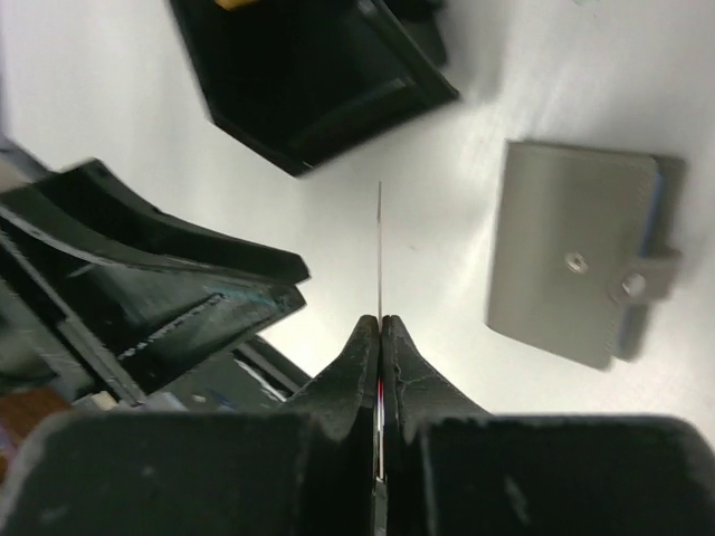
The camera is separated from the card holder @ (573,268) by 22.8 cm.
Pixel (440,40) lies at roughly 25.7 cm from the camera.
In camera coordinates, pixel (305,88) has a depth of 32.0 cm.
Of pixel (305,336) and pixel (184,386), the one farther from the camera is pixel (184,386).
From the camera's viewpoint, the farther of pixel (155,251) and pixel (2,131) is pixel (2,131).
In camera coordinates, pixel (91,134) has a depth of 51.1 cm.
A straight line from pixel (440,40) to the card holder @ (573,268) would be 13.9 cm long.
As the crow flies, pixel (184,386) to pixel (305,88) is 35.1 cm.
